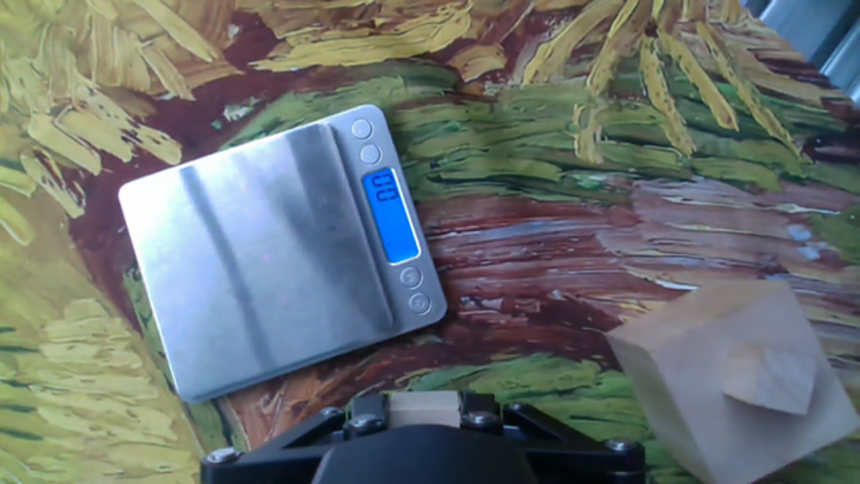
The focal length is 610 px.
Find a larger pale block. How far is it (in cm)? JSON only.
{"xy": [733, 375], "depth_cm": 21.3}
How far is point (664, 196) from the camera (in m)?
0.28
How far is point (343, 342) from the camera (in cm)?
27.0
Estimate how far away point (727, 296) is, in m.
0.24
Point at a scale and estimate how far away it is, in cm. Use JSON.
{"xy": [255, 256], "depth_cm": 27.2}
